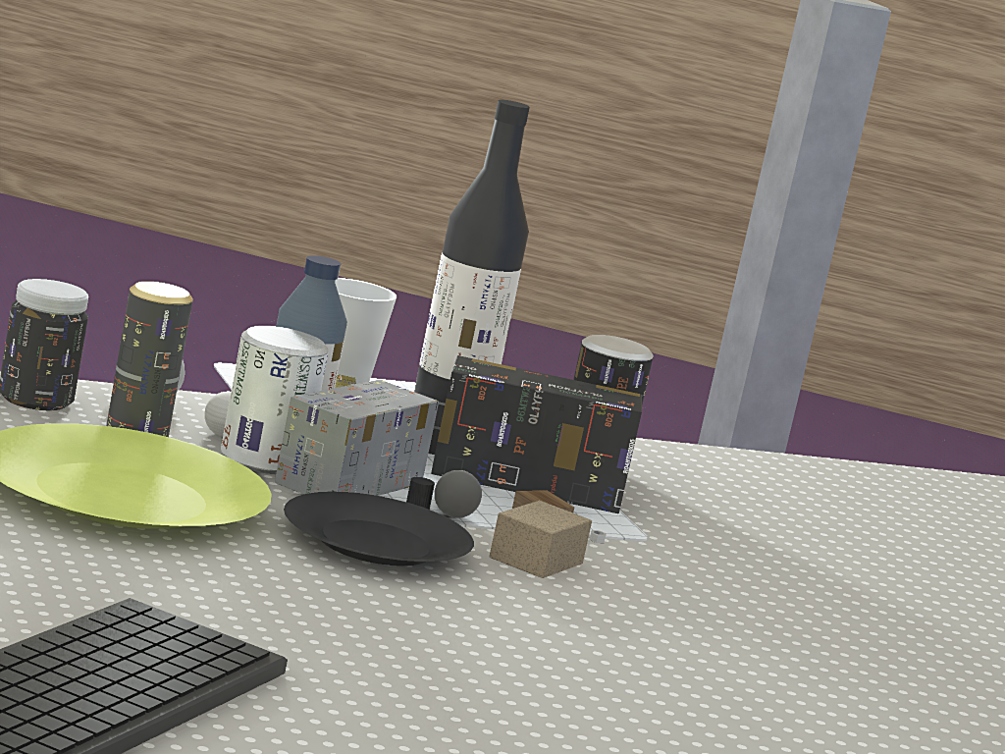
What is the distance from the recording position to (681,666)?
1935 mm

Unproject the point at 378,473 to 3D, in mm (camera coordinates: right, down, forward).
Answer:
(-104, 81, 2167)

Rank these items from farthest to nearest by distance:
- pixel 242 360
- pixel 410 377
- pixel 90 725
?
pixel 410 377
pixel 242 360
pixel 90 725

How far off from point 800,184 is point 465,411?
169.7 centimetres

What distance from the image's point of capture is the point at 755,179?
5576 mm

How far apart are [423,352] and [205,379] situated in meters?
2.368

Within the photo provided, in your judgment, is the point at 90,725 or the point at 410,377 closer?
the point at 90,725

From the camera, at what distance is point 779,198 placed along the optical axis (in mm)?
3878

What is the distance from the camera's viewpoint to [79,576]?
1860 mm

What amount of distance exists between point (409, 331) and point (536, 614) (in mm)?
3480

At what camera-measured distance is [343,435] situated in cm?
211.2

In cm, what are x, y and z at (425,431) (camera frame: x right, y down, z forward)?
(-6.6, 4.6, 221.1)

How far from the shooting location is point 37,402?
87.22 inches

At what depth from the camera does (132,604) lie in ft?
5.846

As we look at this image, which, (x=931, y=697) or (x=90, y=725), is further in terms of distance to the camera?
(x=931, y=697)

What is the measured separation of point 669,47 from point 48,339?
137.67 inches

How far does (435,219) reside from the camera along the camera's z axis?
573.2 cm

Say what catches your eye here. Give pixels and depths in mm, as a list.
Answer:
- box [538,433]: 2254 mm
- jar [44,345]: 2202 mm
